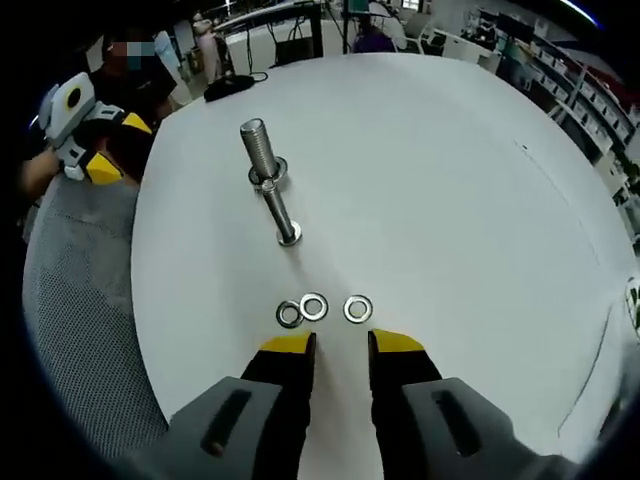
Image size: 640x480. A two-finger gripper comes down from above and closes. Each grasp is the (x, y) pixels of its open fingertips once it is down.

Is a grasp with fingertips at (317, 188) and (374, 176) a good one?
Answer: No

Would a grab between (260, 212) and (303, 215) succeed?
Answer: Yes

